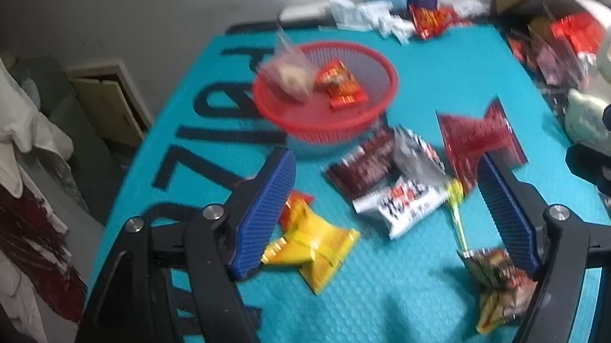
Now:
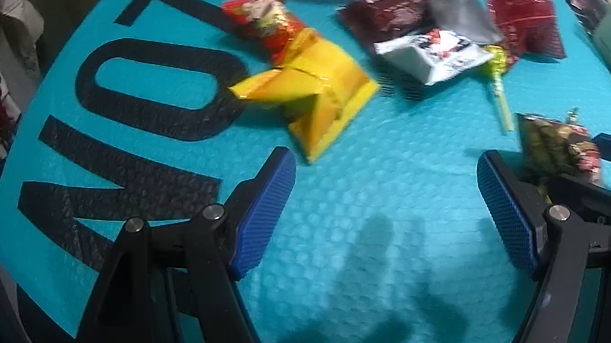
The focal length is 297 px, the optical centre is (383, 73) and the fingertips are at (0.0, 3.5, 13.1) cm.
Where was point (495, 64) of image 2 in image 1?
[452, 198]
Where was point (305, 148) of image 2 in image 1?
[311, 285]
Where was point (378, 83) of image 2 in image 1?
[358, 231]
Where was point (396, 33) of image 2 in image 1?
[369, 189]
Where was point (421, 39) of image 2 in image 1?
[386, 198]
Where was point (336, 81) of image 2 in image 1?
[324, 246]
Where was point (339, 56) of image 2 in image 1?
[324, 226]
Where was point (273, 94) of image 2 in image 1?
[283, 260]
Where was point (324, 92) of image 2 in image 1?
[317, 255]
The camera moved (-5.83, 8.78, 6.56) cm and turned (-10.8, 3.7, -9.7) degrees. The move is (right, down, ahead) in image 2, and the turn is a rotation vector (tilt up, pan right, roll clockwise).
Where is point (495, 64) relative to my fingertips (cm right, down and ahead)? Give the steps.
Match in image 1: (452, 198)
Lens distortion: small
With the camera's turn undone = (452, 198) rotated by (10.8, -3.7, 9.7) degrees = (413, 143)
Disparity in x = 413 - 495 = -82 px
Pixels from centre = 413 - 383 = 30 px
Depth = (focal length × move right - pixels from centre × move ahead) / disparity = (297 × (-5.83) - 30 × 6.56) / (-82) = (-1731.51 - 196.8) / (-82) = -1928.31 / (-82) = 23.5 cm
Right of the camera ≈ 9.3 cm
Down from the camera ≈ -0.7 cm
Offset = (right, down, depth) - fingertips = (9.3, -0.7, 23.5) - (0.0, 3.5, 13.1) = (9.3, -4.2, 10.4) cm
Between the fingers? no
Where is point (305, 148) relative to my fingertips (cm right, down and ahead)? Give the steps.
Match in image 1: (311, 285)
Lens distortion: too large to triangulate
Depth by eye ≈ 16.4 cm
Right of the camera ≈ -4.5 cm
Down from the camera ≈ 4.4 cm
Offset = (right, down, depth) - fingertips = (-4.5, 4.4, 16.4) - (0.0, 3.5, 13.1) = (-4.5, 0.9, 3.3) cm
Between the fingers? no
